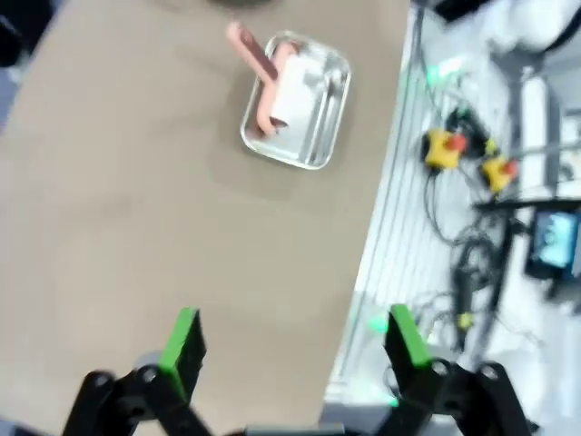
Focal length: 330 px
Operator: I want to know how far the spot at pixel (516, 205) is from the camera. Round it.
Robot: 24 inches.
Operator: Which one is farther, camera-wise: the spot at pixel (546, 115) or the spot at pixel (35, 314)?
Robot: My answer is the spot at pixel (546, 115).
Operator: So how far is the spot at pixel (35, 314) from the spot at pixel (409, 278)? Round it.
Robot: Roughly 29 inches.
